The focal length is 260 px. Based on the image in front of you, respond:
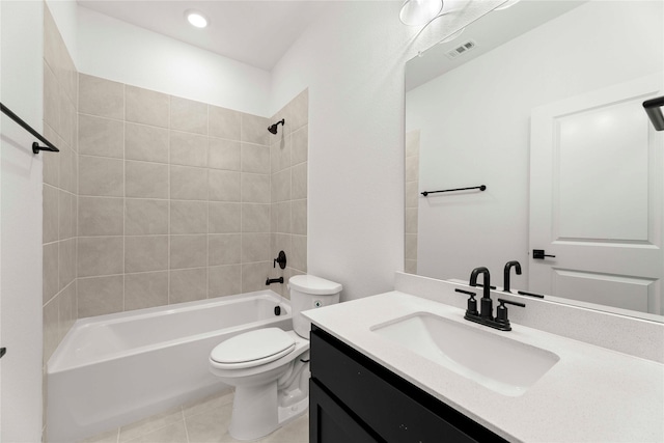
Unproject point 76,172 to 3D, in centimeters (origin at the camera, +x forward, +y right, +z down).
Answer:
(173, -171, -33)

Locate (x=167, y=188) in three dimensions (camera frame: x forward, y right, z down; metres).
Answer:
(2.07, -1.31, -0.26)

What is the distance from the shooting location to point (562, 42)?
2.59 ft

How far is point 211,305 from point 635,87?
2.61m

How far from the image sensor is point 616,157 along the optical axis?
2.30 ft

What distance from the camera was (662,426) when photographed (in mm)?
412

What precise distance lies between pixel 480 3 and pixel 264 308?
2.46 m

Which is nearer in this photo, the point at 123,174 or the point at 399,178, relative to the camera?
the point at 399,178

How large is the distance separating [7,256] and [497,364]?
5.34 feet

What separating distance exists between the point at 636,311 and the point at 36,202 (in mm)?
2161

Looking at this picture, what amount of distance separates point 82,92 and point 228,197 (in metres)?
1.17

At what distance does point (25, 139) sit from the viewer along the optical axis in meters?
1.03

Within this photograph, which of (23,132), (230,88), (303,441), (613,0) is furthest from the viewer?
(230,88)

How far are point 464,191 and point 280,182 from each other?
5.56ft

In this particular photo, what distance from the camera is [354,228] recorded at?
5.12 feet

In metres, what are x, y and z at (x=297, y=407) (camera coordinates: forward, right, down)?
(1.57, -0.21, 1.12)

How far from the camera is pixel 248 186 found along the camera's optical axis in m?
2.44

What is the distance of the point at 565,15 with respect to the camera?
0.79m

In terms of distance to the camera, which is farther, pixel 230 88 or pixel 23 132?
pixel 230 88

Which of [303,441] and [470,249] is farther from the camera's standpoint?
[303,441]

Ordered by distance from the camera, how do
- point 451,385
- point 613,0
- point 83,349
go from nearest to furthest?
1. point 451,385
2. point 613,0
3. point 83,349

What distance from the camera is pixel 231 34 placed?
2027mm

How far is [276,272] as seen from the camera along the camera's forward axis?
2469 mm
